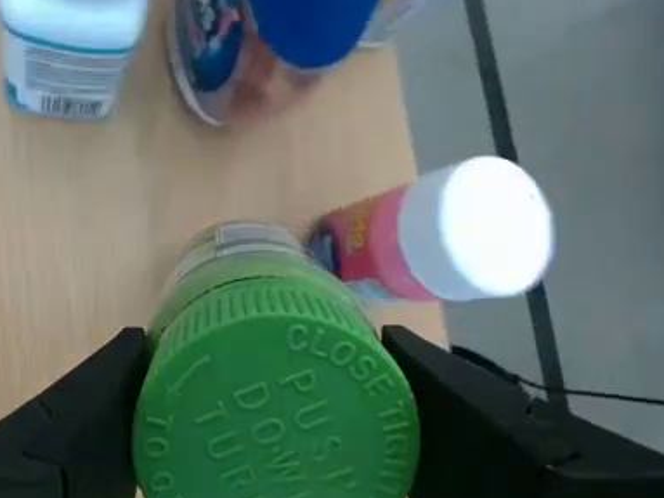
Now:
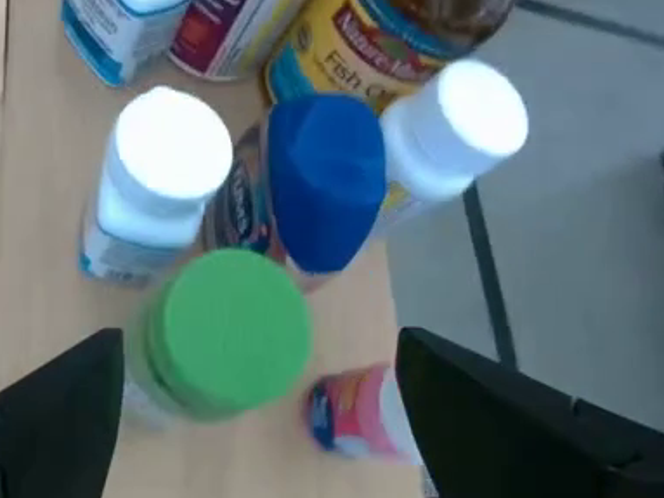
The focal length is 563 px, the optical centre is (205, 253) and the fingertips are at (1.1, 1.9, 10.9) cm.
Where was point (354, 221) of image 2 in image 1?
out of view
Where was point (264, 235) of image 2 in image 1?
[236, 21]
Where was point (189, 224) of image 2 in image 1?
[130, 9]
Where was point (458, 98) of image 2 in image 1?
out of view
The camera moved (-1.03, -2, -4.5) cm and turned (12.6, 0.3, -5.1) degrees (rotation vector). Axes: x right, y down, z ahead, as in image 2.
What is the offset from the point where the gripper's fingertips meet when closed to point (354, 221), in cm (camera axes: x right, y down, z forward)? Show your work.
In image 1: out of view, so can't triangulate
Estimated depth ≈ 18.8 cm
Right of the camera = (x - centre x) * depth / focal length = (354 - 205) * 18.8 / 563 = 5.0 cm
Down from the camera = (y - centre y) * depth / focal length = (221 - 253) * 18.8 / 563 = -1.1 cm
Offset = (right, down, depth) - fingertips = (5.0, -1.1, 18.8) - (1.1, 1.9, 10.9) = (3.9, -3.0, 7.9) cm
Would closing now pinch that exact spot? no
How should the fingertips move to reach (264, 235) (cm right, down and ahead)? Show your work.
In image 1: (236, 21)
Lens distortion: small
Corrected for the turn = (236, 21) rotated by (-12.6, -0.3, 5.1) degrees = (245, 159)
Parallax in y = 159 - 235 = -76 px
Pixels from centre = 159 - 253 = -94 px
Depth = (focal length * move down - pixels from centre * move ahead) / parallax = (563 * (-2) - (-94) * (-4.5)) / (-76) = (-1126 - 423) / (-76) = -1549 / (-76) = 20.4 cm
Right of the camera = (x - centre x) * depth / focal length = (264 - 205) * 20.4 / 563 = 2.1 cm
Down from the camera = (y - centre y) * depth / focal length = (235 - 253) * 20.4 / 563 = -0.7 cm
Offset = (right, down, depth) - fingertips = (2.1, -0.7, 20.4) - (1.1, 1.9, 10.9) = (1.0, -2.6, 9.5) cm
Would closing now pinch that exact spot? no
